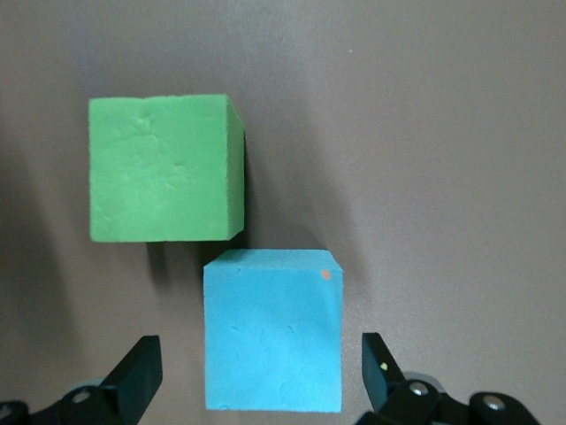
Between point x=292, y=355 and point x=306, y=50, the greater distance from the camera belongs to point x=306, y=50.
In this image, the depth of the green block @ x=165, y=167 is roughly 141 mm.
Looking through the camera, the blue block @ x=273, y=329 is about 142 mm away.
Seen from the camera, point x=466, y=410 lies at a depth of 100 mm.
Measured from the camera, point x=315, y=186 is 197 mm away.
